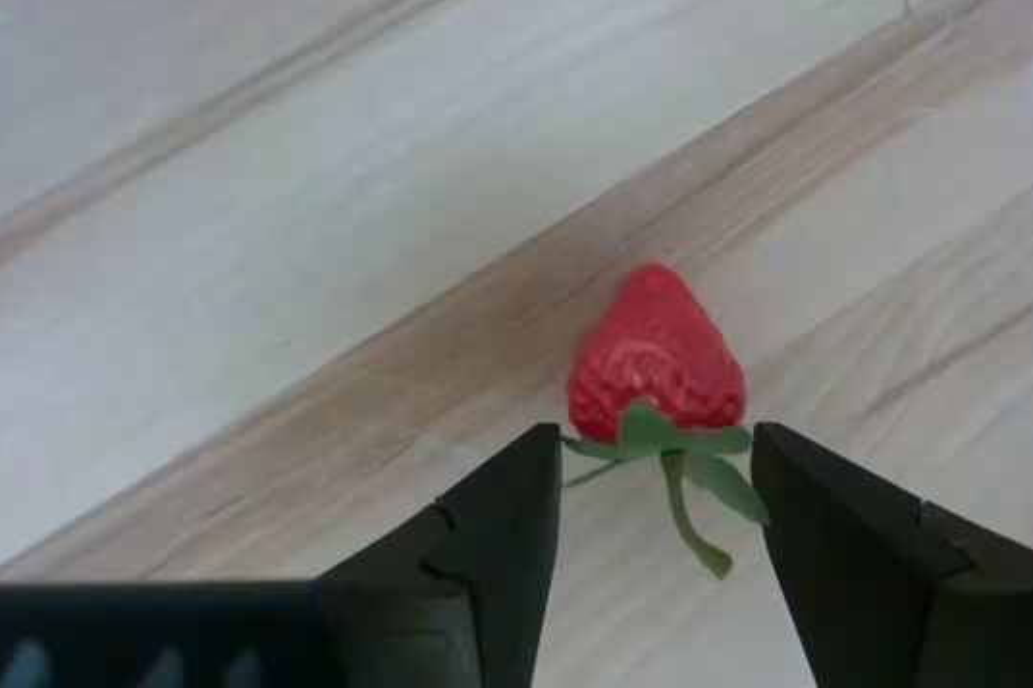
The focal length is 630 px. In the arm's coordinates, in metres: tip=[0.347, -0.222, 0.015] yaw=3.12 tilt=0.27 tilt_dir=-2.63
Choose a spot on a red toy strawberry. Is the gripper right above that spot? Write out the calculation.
Red toy strawberry: pixel (650, 355)
Going straight down, the gripper lands at: (661, 456)
Offset right in the image: about -0.003 m
Offset up in the image: about 0.018 m
Image right, in the arm's axes = (cos(yaw), sin(yaw)) = (cos(3.12), sin(3.12)) = (-1.000, 0.022)
Image up, in the arm's axes = (-sin(yaw), cos(yaw)) = (-0.022, -1.000)
Move = offset right * image right + offset up * image up = -0.003 * (-1.000, 0.022) + 0.018 * (-0.022, -1.000) = (0.003, -0.018) m
Target = tip + move = (0.347, -0.222) + (0.003, -0.018) = (0.350, -0.240) m
Distance to move = sqrt(0.003^2 + (-0.018)^2) = 0.018 m
Lined up (within 0.02 m)? 0.018 < 0.02, so yes
